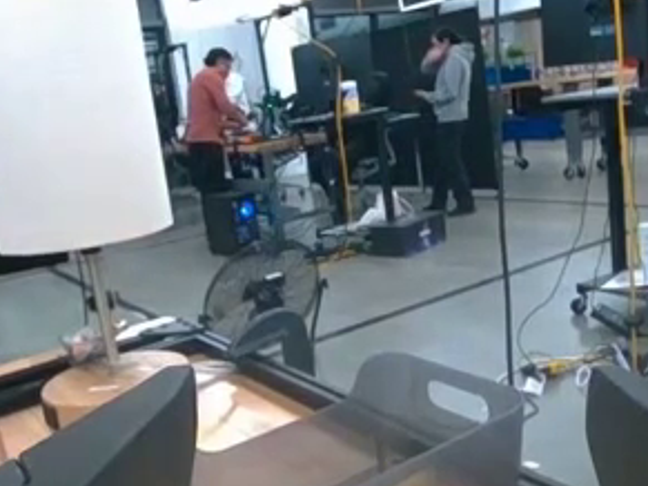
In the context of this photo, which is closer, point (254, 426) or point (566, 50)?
point (254, 426)

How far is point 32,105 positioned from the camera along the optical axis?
599 mm

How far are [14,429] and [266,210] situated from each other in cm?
403.2

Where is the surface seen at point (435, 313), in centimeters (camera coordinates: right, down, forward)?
(52.3, 33.1, 338.0)

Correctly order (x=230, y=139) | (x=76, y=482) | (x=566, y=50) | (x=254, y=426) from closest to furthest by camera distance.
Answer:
(x=76, y=482)
(x=254, y=426)
(x=566, y=50)
(x=230, y=139)

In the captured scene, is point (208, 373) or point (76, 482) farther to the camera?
point (208, 373)

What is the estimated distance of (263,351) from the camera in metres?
0.748

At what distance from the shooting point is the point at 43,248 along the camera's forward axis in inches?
24.23

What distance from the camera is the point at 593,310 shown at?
298.6cm

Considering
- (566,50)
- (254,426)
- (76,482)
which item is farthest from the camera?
(566,50)

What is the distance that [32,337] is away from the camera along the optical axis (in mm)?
3585

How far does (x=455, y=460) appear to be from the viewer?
1.255 ft

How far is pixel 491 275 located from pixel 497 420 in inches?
138.99

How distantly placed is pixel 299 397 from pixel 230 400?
0.071 metres

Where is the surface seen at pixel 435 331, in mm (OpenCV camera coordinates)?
(487, 386, 3142)

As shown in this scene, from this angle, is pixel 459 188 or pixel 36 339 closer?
pixel 36 339

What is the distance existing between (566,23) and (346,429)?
8.636ft

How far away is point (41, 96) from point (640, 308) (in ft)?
8.324

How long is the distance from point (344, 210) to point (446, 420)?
4.351 meters

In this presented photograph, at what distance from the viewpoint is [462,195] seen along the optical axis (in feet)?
16.069

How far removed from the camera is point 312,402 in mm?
626

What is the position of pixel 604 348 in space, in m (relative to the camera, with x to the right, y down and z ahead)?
(1.061, 0.401, 2.701)

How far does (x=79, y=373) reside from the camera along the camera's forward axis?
693mm
